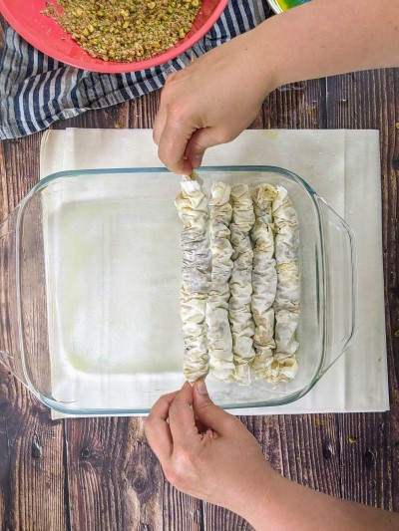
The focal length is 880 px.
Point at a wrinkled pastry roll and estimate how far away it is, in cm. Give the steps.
Location: (195, 278)
Edges: (193, 180), (195, 380)
Size in the image = sqrt((195 - 193)^2 + (380 - 180)^2) = 200 px
Physical size: about 19.5 cm
Distance from the camera = focal length * physical size / size in the image = 880 * 19.5 / 200 = 85.8 cm
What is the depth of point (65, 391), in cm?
91.6
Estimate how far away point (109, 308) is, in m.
0.917
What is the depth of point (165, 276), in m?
0.916
